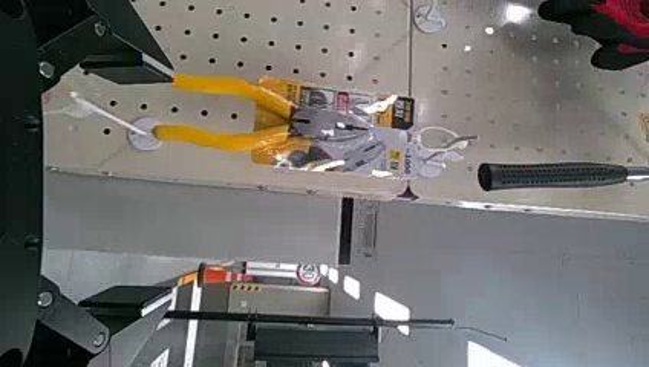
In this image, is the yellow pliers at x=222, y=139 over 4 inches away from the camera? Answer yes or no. yes
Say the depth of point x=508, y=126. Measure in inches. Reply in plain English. Point x=508, y=126 is at a depth of 14.9 inches.
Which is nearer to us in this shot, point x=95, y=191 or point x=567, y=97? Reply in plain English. For point x=95, y=191 versus point x=567, y=97, closer to the camera is point x=95, y=191.
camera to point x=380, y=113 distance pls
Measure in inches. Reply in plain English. The depth of point x=380, y=113 is 10.8 inches.
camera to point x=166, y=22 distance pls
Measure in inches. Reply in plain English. The distance from the camera to point x=166, y=22 comes out to 13.4 inches.
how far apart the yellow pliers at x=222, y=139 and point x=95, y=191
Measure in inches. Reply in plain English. The straight-line distance between the yellow pliers at x=222, y=139 and point x=95, y=191 is 7.1 inches.
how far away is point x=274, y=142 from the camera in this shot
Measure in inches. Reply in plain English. The range from the camera to point x=274, y=142 is 9.9 inches.
